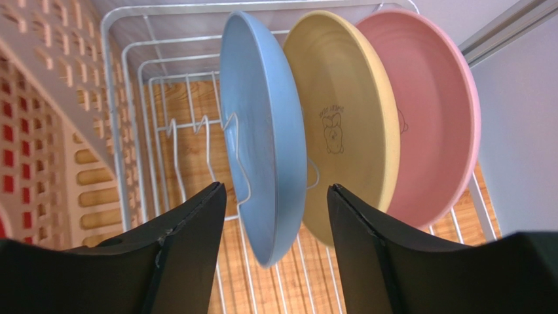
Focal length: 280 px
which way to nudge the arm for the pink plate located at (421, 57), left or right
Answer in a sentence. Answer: Horizontally, the pink plate located at (421, 57) is offset from the gripper to the right.
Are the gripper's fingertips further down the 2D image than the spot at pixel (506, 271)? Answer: No.
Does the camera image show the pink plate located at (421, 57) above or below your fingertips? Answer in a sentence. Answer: In the camera image, the pink plate located at (421, 57) is above the fingertips.
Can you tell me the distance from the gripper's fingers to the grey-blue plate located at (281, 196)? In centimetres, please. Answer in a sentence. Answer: Measured at the fingertips, my distance to the grey-blue plate located at (281, 196) is 0.9 centimetres.
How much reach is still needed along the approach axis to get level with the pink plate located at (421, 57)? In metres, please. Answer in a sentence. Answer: Moving straight along its axis, the tool tip reaches the level of the pink plate located at (421, 57) after 0.114 metres.
